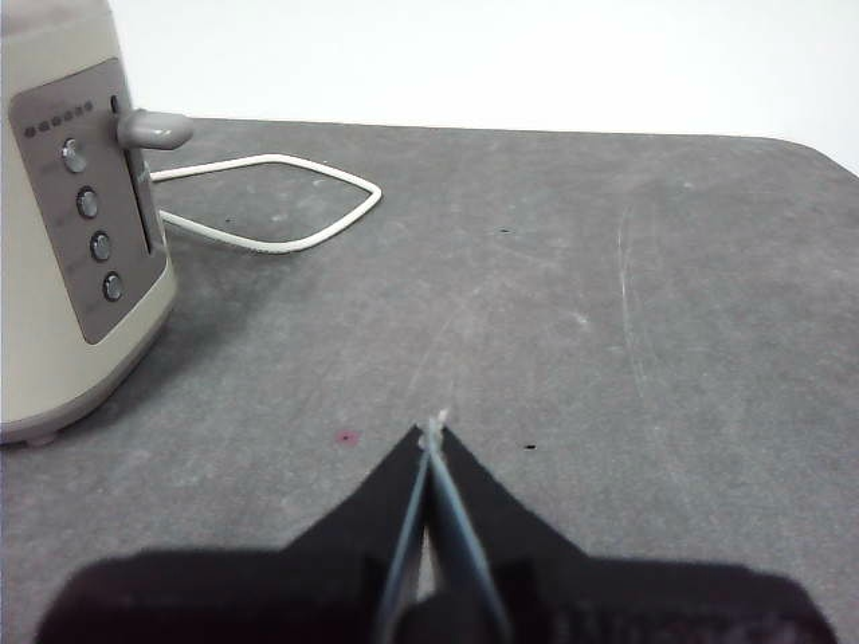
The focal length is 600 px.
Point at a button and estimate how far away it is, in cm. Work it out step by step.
Pixel: (74, 156)
Edge pixels: (69, 140), (78, 172)
Size in pixels = √((78 - 69)² + (172 - 140)²) = 33 px
True size ≈ 1.3 cm
Distance = focal length · true size / size in pixels = 600 · 1.3 / 33 = 23.6 cm
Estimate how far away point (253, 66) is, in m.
0.678
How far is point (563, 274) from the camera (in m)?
0.430
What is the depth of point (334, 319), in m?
0.374
